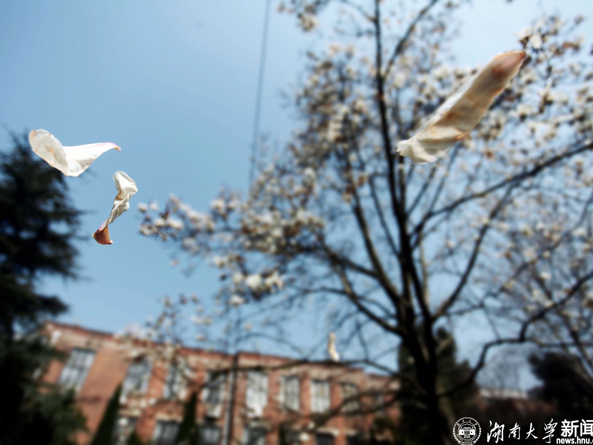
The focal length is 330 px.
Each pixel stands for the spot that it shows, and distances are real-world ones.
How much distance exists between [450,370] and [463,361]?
0.78 metres

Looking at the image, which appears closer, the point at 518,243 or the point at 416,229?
the point at 416,229

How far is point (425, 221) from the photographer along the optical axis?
5.63m

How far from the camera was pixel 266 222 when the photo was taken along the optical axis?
5161mm

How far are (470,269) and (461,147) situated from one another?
79.3 inches

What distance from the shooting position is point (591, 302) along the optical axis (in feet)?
17.2

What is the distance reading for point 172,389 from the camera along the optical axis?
5.89m

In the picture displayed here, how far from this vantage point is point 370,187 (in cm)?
673

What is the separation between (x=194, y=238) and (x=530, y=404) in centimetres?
1978

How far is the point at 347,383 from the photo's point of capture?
6.05 meters

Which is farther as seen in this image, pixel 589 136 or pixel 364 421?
pixel 364 421

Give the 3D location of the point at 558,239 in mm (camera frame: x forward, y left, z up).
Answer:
(6420, -4938, -318)

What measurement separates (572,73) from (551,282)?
711 cm

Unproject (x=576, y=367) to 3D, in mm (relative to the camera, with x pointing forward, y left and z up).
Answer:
(9269, -7606, -3951)

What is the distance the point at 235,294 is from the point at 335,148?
129 inches

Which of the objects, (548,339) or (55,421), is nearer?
(548,339)

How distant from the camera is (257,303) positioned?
5.13 metres

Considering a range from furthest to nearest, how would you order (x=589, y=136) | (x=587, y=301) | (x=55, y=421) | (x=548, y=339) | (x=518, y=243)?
(x=55, y=421) → (x=548, y=339) → (x=518, y=243) → (x=587, y=301) → (x=589, y=136)

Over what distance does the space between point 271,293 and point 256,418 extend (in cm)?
192

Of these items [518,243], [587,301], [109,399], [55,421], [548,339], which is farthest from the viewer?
[109,399]

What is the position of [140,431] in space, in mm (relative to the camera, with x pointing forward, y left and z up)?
(16045, 7748, -10408)

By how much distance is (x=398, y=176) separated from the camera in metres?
6.76

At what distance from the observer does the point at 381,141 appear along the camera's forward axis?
21.3 feet
